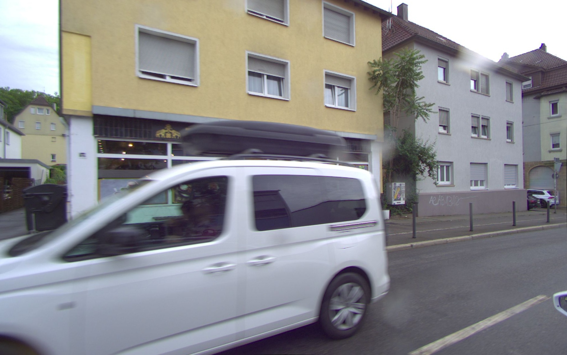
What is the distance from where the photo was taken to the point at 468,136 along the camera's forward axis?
18351 mm

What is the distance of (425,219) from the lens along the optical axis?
1297 centimetres

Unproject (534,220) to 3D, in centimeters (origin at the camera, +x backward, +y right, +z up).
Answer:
(-1203, 1029, -164)

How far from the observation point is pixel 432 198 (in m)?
16.2

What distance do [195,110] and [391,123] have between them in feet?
31.0

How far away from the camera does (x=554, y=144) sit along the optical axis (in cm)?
2910

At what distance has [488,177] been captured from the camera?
64.3 feet

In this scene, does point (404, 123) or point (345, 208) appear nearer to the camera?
point (345, 208)

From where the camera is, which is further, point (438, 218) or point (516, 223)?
point (438, 218)

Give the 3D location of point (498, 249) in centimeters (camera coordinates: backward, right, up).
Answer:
(-700, 512, -161)

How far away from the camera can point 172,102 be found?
907 centimetres

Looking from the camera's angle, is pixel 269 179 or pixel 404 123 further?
pixel 404 123

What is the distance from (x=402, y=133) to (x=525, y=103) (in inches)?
1004

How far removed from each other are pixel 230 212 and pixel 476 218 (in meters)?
14.4

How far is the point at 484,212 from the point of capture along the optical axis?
1748 cm

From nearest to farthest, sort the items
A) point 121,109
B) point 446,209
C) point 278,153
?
point 278,153, point 121,109, point 446,209

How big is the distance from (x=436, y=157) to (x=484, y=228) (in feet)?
24.9

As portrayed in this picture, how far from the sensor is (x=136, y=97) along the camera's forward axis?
8.54 m

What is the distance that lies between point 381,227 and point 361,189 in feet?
1.62

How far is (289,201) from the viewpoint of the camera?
107 inches

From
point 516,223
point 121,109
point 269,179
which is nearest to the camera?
point 269,179

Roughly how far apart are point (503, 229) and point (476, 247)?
3.87 metres

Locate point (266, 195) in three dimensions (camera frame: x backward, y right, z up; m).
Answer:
(-3.02, -0.20, -0.16)
